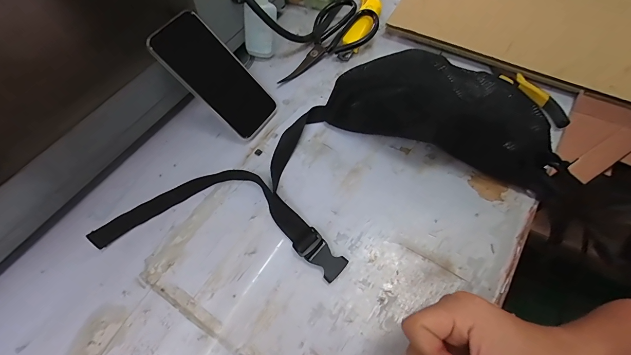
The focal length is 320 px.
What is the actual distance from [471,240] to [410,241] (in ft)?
0.221

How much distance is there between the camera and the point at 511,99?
398 millimetres

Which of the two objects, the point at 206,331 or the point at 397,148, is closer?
the point at 206,331

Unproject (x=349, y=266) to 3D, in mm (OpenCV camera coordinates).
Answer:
(37, 97, 350)

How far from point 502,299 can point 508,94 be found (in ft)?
0.807

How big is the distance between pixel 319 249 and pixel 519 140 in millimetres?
260

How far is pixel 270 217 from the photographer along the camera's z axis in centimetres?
38.2

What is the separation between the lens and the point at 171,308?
0.337 metres

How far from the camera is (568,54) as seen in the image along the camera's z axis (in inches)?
30.09

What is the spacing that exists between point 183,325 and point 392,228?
247mm

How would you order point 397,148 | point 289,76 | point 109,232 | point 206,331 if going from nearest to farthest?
point 206,331, point 109,232, point 397,148, point 289,76

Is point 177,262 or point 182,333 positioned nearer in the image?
point 182,333

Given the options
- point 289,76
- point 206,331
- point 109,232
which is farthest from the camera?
point 289,76

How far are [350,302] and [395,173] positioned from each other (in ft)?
0.548

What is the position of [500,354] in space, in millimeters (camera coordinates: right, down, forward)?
(127, 122, 221)

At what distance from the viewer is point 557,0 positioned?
637mm

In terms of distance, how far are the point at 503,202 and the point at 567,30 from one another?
0.575 meters

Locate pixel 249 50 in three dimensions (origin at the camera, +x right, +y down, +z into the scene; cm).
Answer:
(-10.4, -20.2, 51.0)

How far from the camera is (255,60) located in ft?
1.702

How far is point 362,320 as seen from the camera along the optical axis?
1.067 ft

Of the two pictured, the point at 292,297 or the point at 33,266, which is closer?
the point at 292,297

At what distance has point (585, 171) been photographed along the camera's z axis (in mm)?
907

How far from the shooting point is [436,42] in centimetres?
50.7
